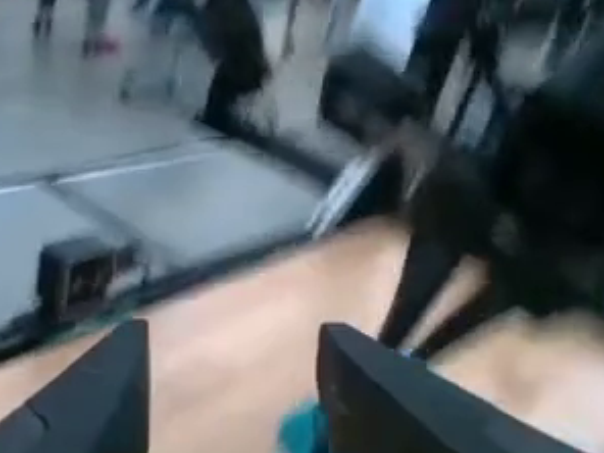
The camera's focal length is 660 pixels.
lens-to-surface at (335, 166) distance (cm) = 81.8
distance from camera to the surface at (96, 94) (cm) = 329.6
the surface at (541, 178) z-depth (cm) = 25.3
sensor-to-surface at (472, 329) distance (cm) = 26.4
